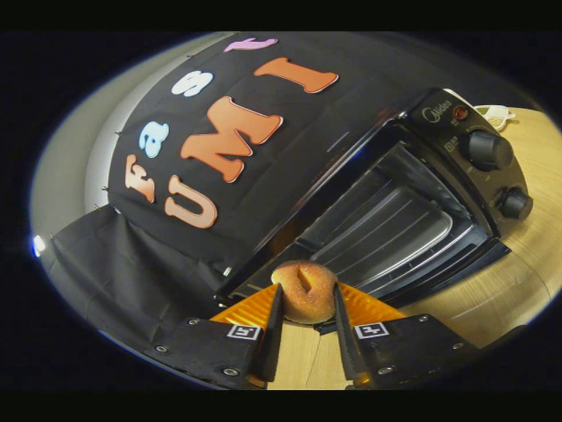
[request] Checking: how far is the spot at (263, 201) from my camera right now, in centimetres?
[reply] 87.4
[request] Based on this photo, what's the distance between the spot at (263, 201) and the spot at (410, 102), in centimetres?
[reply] 80.8
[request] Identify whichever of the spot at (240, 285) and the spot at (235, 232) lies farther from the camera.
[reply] spot at (235, 232)
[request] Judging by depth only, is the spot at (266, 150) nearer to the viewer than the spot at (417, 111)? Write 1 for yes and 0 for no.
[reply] 0
